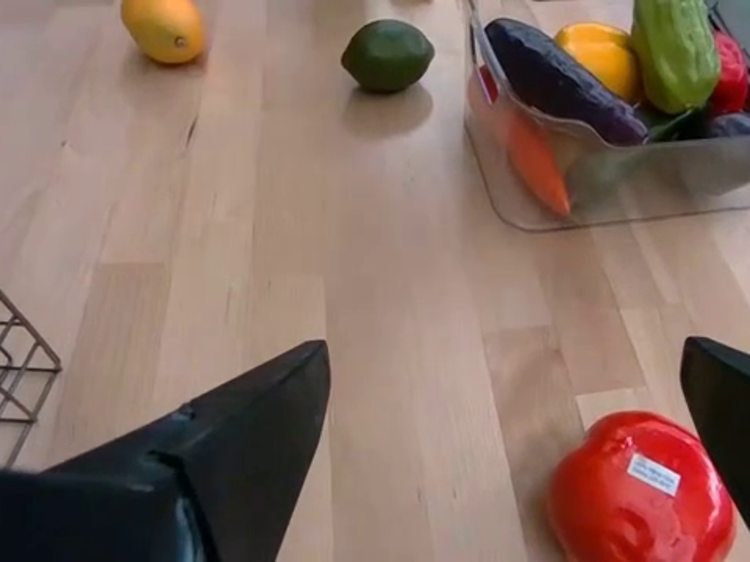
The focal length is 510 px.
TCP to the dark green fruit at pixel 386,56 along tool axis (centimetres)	34.0
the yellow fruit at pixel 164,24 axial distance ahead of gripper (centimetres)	35.1
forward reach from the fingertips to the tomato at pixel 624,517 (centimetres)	6.5
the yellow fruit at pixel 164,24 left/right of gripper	left
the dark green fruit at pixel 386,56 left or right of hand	left
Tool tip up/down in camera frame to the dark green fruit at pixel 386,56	up
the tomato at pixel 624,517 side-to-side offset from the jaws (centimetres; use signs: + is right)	+6.1
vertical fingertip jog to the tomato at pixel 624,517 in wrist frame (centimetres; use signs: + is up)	-10.7
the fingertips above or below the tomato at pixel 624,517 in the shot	above
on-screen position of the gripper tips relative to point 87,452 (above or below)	above
